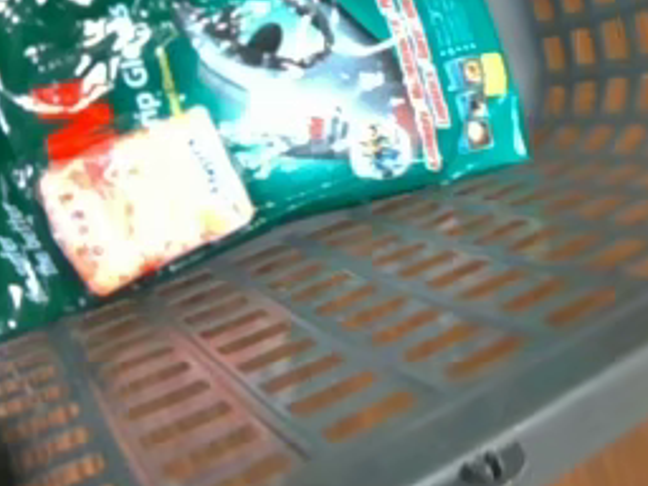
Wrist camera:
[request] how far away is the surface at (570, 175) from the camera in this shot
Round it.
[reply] 37 cm.
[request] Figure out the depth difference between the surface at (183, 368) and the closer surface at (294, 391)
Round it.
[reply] 4 cm.
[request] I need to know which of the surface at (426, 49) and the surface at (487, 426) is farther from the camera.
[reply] The surface at (426, 49).
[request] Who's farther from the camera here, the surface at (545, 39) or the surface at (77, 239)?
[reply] The surface at (545, 39).
